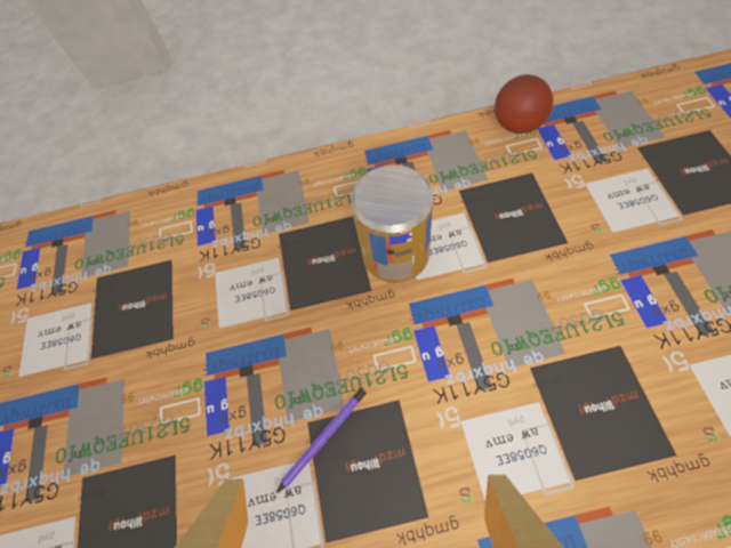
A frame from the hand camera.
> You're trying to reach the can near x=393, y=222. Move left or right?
right
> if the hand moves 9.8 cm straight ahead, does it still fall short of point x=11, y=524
yep
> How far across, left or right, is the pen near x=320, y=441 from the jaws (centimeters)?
left: 3.9 cm
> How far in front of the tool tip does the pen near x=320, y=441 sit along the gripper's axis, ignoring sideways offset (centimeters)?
about 22.8 cm
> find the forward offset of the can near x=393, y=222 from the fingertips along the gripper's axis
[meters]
about 0.266 m
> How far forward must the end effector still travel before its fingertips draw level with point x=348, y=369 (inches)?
about 11.0 in
